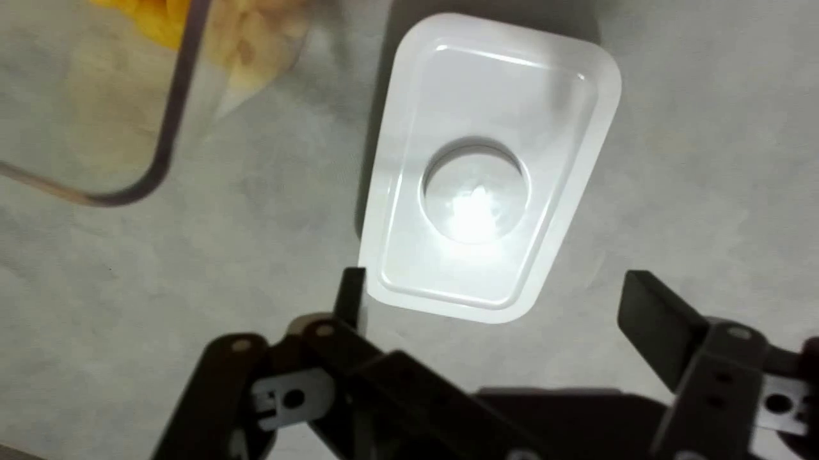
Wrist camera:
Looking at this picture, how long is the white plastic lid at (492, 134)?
0.156m
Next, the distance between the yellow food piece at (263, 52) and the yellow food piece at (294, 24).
0.028m
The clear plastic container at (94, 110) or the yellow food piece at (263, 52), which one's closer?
The yellow food piece
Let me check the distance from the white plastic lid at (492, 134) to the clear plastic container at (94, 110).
0.221m
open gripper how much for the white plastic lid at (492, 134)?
0.104m
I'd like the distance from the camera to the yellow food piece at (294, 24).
0.218m
